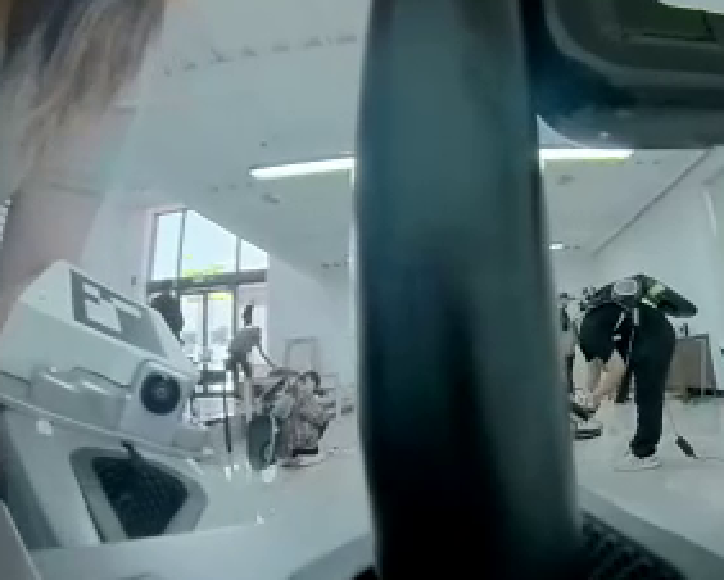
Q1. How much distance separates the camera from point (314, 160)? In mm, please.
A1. 3171 millimetres

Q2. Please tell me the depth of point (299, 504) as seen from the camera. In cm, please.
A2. 212.2 centimetres

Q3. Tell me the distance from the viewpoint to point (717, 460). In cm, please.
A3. 132.1 centimetres

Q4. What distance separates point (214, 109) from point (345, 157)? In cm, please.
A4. 104.7 centimetres

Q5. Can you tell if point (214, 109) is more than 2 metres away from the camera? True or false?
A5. True

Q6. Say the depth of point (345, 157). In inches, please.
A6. 122.9 inches

